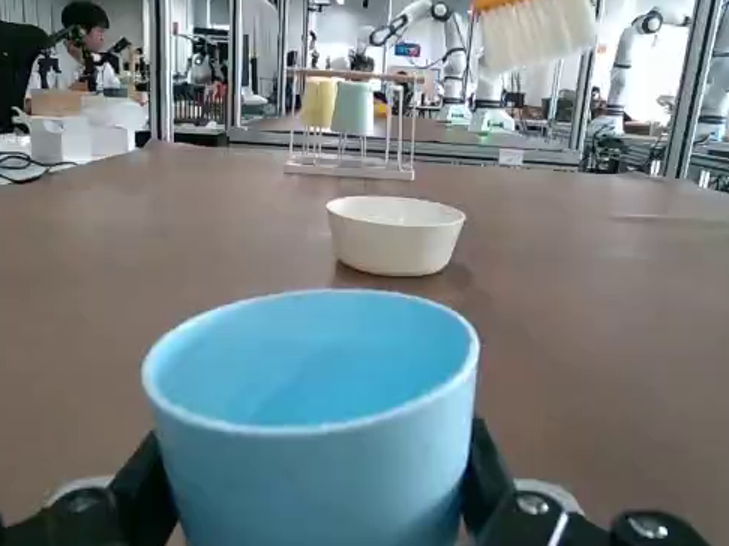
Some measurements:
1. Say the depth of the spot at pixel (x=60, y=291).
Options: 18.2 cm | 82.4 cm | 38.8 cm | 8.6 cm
38.8 cm
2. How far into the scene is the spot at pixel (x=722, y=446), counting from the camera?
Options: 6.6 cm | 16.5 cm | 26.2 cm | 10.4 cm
26.2 cm
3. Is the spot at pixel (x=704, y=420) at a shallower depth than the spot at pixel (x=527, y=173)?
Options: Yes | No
Yes
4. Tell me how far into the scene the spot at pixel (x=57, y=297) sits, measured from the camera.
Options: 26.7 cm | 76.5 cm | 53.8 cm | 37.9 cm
37.9 cm
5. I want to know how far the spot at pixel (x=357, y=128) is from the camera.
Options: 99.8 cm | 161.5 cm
99.8 cm
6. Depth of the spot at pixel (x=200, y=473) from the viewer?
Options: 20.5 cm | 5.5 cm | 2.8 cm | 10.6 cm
10.6 cm
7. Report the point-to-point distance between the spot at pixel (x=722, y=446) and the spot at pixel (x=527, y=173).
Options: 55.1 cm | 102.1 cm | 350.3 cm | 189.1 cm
102.1 cm
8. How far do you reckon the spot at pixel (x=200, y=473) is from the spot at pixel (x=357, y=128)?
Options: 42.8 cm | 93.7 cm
93.7 cm
